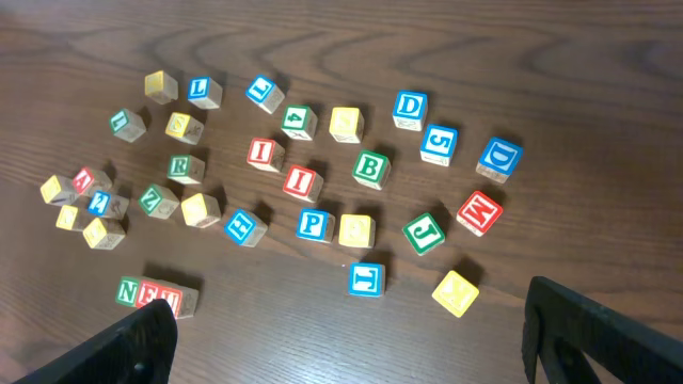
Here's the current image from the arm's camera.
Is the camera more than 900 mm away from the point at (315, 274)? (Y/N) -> N
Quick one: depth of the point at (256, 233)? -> 387 mm
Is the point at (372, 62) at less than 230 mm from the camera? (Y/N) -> N
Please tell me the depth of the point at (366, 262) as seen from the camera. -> 364 mm
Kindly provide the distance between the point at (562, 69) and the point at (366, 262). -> 285 mm
